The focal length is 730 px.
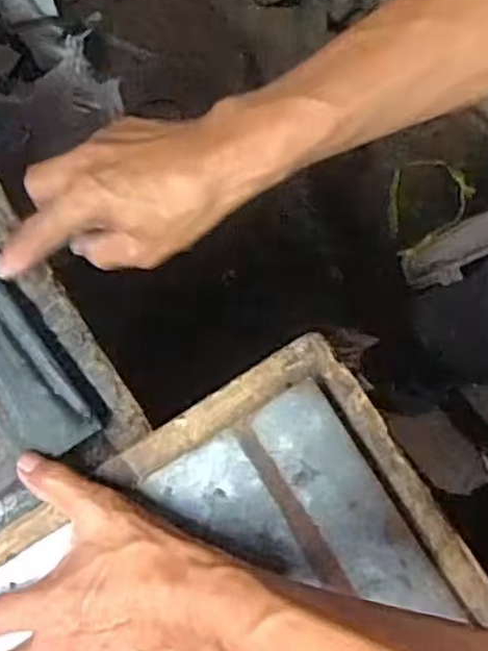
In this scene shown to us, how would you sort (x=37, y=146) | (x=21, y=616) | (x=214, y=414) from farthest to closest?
(x=37, y=146), (x=214, y=414), (x=21, y=616)

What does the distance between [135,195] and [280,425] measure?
0.147 metres

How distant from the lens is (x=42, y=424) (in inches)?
16.55

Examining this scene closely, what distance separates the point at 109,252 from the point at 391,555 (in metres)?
0.225

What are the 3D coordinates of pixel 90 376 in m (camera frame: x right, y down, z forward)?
(-0.096, 0.031, 0.444)

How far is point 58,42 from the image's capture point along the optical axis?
0.732 meters

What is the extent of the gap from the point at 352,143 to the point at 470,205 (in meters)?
1.125

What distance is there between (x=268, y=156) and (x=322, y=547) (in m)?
0.208

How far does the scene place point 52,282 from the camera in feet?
1.501

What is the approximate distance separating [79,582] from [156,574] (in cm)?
4.1

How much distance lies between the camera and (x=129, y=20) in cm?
144.2

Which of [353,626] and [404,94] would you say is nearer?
[353,626]

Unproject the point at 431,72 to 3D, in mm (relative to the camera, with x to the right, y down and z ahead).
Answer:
(93, -128, 374)

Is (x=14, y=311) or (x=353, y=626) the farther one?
(x=14, y=311)

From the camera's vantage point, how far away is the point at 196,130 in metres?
0.394

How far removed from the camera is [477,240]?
115.8 cm

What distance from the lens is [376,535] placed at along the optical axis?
0.401 m

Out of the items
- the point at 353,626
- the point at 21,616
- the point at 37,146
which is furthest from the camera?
the point at 37,146

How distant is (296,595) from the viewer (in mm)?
320

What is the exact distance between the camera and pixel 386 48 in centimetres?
37.0

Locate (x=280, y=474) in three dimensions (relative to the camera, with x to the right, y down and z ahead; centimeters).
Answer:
(1.8, 7.9, 40.2)

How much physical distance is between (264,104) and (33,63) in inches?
18.85
